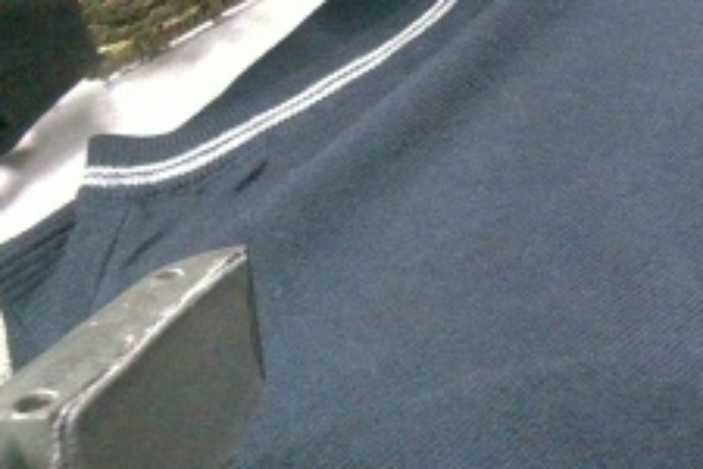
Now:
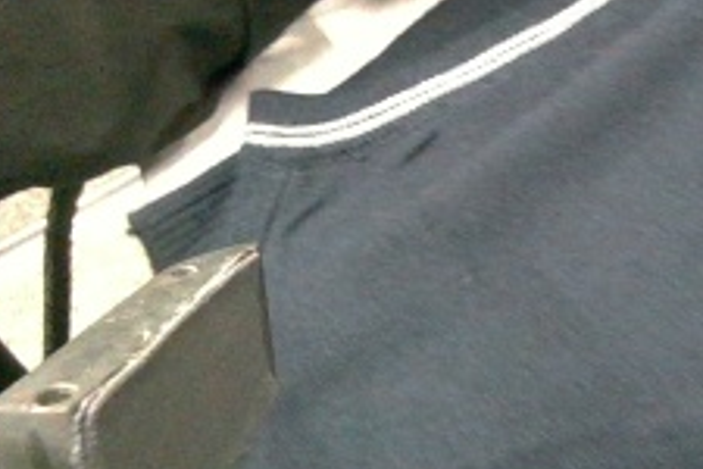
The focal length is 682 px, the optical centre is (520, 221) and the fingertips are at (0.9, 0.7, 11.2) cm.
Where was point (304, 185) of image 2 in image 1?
[143, 220]
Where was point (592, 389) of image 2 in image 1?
[376, 375]
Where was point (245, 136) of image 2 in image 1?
[83, 179]
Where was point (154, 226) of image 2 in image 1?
out of view
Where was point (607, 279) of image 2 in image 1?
[401, 279]
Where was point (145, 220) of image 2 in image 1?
out of view
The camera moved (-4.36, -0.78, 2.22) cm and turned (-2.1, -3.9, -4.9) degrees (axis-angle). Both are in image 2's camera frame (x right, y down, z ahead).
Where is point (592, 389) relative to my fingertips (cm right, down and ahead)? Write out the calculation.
Match in image 1: (376, 375)
Lens distortion: small
Without the rotation = (376, 375) rotated by (2.1, 3.9, 4.9) degrees = (413, 337)
Shift in x = 413 - 592 = -179 px
Pixels from centre = 413 - 520 = -107 px
Depth = (focal length * move right - pixels from centre * move ahead) / shift = (682 * (-4.36) - (-107) * 2.22) / (-179) = (-2973.52 - (-237.54)) / (-179) = -2735.98 / (-179) = 15.3 cm
Right of the camera = (x - centre x) * depth / focal length = (592 - 520) * 15.3 / 682 = 1.6 cm
Down from the camera = (y - centre y) * depth / focal length = (389 - 221) * 15.3 / 682 = 3.8 cm
Offset = (right, down, depth) - fingertips = (1.6, 3.8, 15.3) - (0.9, 0.7, 11.2) = (0.7, 3.1, 4.1) cm
Between the fingers? no
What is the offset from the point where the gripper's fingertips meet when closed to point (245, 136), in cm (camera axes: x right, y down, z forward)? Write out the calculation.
Match in image 1: (83, 179)
Lens distortion: small
Without the rotation = (83, 179) rotated by (2.1, 3.9, 4.9) degrees = (150, 122)
Shift in x = 150 - 245 = -95 px
Pixels from centre = 150 - 520 = -370 px
Depth = (focal length * move right - pixels from centre * move ahead) / shift = (682 * (-4.36) - (-370) * 2.22) / (-95) = (-2973.52 - (-821.4)) / (-95) = -2152.12 / (-95) = 22.7 cm
Right of the camera = (x - centre x) * depth / focal length = (245 - 520) * 22.7 / 682 = -9.2 cm
Down from the camera = (y - centre y) * depth / focal length = (136 - 221) * 22.7 / 682 = -2.8 cm
Offset = (right, down, depth) - fingertips = (-9.2, -2.8, 22.7) - (0.9, 0.7, 11.2) = (-10.1, -3.5, 11.5) cm
Between the fingers? no
